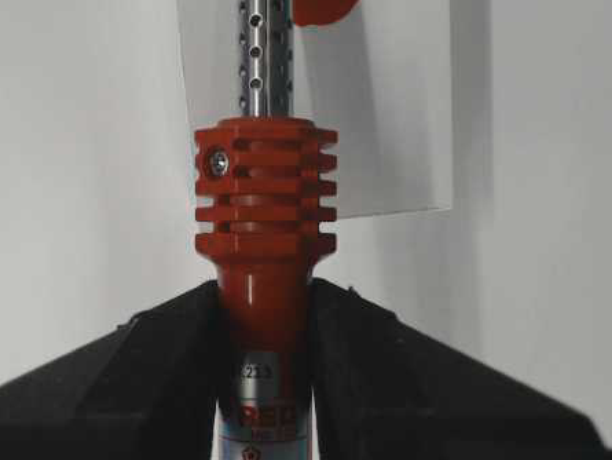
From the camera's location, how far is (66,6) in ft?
0.616

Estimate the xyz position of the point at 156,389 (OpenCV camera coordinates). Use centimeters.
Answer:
(-1.6, 1.7, 9.2)

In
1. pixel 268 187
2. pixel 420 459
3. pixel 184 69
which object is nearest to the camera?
pixel 420 459

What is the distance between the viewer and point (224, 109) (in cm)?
17.7

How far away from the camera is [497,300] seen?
213 mm

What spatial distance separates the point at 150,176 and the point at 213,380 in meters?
0.068

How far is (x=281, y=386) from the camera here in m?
0.147

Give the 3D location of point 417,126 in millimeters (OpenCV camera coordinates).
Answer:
(23, -21, 185)

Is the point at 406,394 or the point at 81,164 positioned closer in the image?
the point at 406,394

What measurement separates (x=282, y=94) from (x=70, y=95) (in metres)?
0.059

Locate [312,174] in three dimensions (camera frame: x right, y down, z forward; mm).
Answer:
(1, -9, 153)

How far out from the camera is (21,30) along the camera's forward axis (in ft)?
0.616

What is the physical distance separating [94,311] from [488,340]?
0.307 ft

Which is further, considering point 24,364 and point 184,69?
point 24,364

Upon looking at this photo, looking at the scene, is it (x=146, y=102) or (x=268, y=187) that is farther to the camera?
(x=146, y=102)

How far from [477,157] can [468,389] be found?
12.1 centimetres

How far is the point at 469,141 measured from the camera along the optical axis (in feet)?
0.671

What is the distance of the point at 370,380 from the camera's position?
0.094 m

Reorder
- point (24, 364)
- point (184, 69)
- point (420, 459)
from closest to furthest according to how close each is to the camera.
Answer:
point (420, 459) → point (184, 69) → point (24, 364)

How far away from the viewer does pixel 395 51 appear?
7.13 inches

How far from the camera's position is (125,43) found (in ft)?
0.626

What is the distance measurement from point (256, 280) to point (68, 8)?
0.261ft
